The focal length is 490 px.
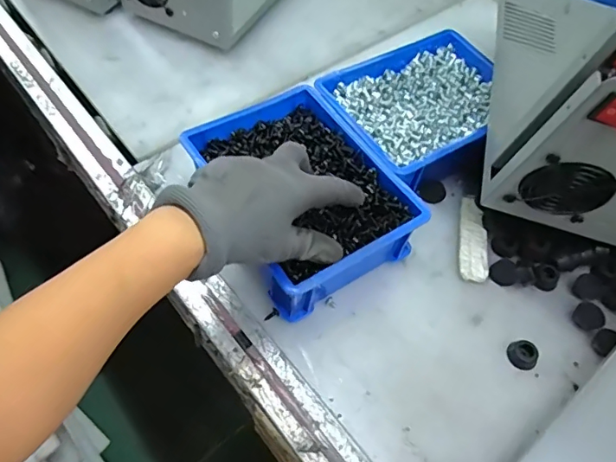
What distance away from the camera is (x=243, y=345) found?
0.401 m

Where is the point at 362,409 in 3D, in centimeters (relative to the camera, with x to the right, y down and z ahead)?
(4.3, 14.1, 38.2)

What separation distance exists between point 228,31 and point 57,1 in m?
0.240

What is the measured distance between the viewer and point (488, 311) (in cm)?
43.3

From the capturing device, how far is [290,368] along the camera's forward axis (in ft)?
1.288

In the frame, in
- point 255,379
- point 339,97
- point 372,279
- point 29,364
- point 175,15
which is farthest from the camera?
point 175,15

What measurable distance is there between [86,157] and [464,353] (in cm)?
41.2

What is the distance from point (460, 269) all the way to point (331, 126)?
0.595 ft

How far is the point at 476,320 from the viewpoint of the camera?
0.428 meters

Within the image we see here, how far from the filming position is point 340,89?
501 millimetres

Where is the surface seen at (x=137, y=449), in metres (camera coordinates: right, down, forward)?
(-0.345, 0.444, 0.986)

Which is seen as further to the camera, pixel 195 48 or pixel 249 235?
pixel 195 48

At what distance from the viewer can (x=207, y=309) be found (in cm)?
41.7

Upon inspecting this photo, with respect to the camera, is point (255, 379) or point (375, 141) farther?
point (375, 141)

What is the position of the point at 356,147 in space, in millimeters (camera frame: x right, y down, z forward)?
(44, -77, 449)

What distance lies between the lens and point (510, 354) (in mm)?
410

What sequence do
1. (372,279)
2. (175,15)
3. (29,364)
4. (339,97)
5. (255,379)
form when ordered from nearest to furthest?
(29,364) → (255,379) → (372,279) → (339,97) → (175,15)

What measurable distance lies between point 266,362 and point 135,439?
2.446ft

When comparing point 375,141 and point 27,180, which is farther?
point 27,180

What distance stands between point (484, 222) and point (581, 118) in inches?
6.70

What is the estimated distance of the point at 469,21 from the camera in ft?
2.187

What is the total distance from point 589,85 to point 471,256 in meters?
0.190

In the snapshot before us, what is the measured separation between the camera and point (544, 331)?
0.426 meters
